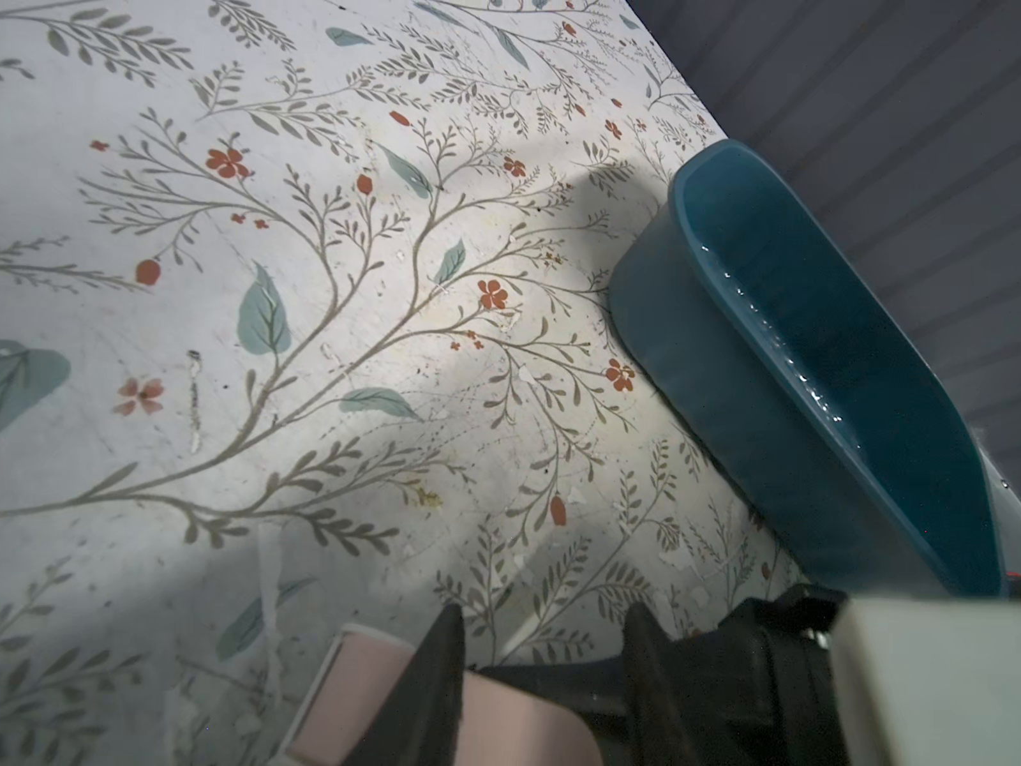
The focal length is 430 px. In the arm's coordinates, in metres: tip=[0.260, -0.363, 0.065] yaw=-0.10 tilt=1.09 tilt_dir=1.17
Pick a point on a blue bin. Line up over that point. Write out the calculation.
Blue bin: at (875, 503)
Where the gripper would land: (454, 641)
Offset right in the picture ≈ 0.152 m
Offset up in the picture ≈ 0.045 m
Picture right, in the arm's axes = (cos(yaw), sin(yaw)) = (cos(-0.10), sin(-0.10)) = (0.995, -0.100)
Picture up, in the arm's axes = (-sin(yaw), cos(yaw)) = (0.100, 0.995)
Move = offset right * picture right + offset up * picture up = 0.152 * (0.995, -0.100) + 0.045 * (0.100, 0.995) = (0.156, 0.030) m
New position = tip + move = (0.260, -0.363) + (0.156, 0.030) = (0.416, -0.333) m
Distance to move = sqrt(0.156^2 + 0.030^2) = 0.159 m
Lined up before moving (within 0.02 m)? 0.159 >= 0.02, so no
